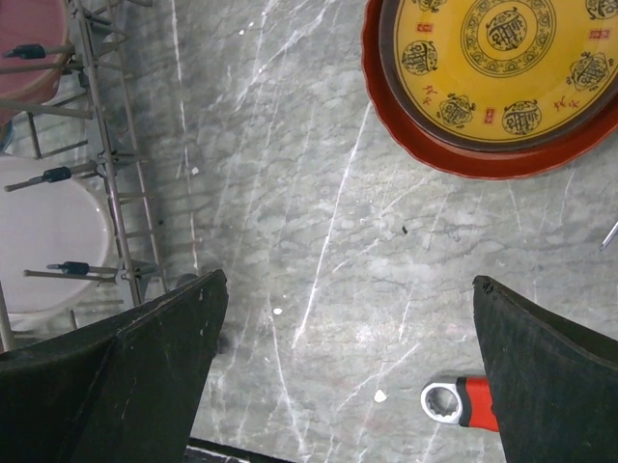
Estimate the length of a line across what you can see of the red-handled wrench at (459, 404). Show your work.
Physical span ≈ 3.3 cm
Opposite edges: (459, 376), (459, 424)
Span in pixels = 424 - 376 = 48 px
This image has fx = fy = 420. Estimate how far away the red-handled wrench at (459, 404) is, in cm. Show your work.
Depth = focal length × physical span / span in pixels = 420 × 3.3 / 48 = 28.9 cm
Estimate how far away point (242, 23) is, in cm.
33.2
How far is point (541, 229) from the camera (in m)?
0.263
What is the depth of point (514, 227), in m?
0.270
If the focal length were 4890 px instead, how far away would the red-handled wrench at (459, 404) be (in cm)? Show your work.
Depth = focal length × physical span / span in pixels = 4890 × 3.3 / 48 = 336.2 cm
